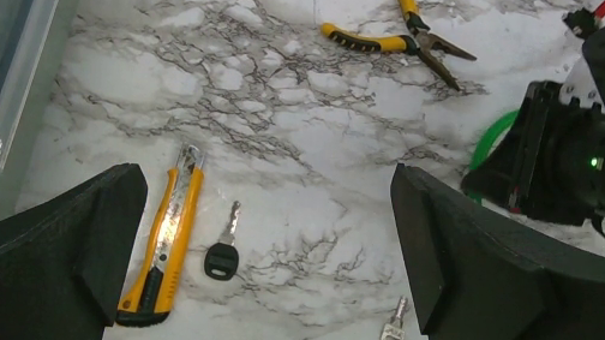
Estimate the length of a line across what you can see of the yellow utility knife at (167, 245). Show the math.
Actual size ≈ 13.8 cm
Opposite edges: (138, 326), (202, 152)
Size in pixels = √((202 − 138)² + (326 − 152)²) = 185 px
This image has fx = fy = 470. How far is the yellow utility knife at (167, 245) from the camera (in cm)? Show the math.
Distance from the camera = focal length × actual size / size in pixels = 470 × 13.8 / 185 = 35.1 cm
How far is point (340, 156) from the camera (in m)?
0.423
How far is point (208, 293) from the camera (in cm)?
36.8
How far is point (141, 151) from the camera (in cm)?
39.3
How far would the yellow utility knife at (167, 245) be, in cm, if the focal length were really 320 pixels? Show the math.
Distance from the camera = focal length × actual size / size in pixels = 320 × 13.8 / 185 = 23.9 cm
